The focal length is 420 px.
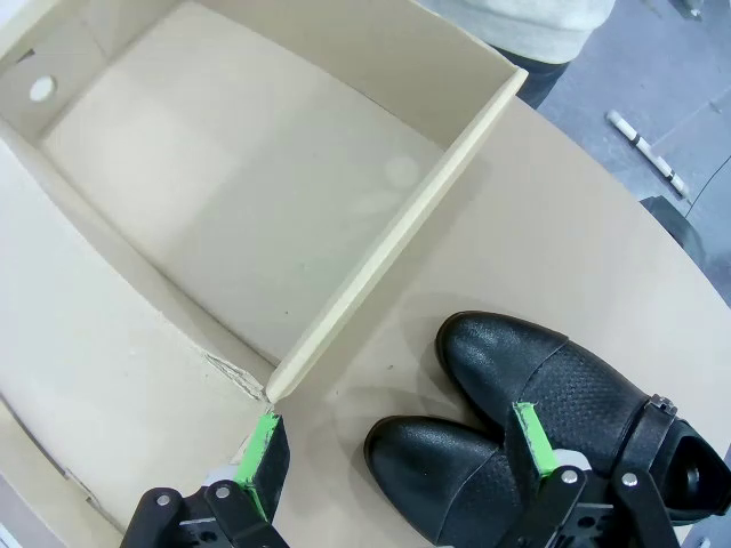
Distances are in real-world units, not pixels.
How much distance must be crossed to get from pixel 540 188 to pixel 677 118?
1668mm

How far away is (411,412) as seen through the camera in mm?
253

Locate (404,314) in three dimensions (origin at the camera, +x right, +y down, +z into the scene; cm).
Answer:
(3.2, 1.7, 26.3)

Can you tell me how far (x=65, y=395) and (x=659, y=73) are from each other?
2.110m

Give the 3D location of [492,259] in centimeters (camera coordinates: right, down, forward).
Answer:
(9.3, -1.9, 26.9)

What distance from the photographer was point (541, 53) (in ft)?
1.253

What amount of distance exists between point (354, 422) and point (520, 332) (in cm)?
11.5

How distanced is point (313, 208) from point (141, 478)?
0.226 meters

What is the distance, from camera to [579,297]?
0.263 metres

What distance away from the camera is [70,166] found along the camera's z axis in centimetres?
27.9

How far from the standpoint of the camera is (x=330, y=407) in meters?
0.254

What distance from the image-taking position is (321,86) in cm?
28.5

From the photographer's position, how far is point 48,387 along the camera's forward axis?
0.839 ft

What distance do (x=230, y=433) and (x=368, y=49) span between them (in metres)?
0.261

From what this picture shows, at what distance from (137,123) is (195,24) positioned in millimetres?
107

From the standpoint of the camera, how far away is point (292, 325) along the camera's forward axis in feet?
0.860

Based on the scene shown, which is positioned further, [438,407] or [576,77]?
[576,77]

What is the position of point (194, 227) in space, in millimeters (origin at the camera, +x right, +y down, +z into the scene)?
(-110, -41, 272)

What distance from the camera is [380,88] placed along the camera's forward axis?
0.264 metres

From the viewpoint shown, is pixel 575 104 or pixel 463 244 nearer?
pixel 463 244
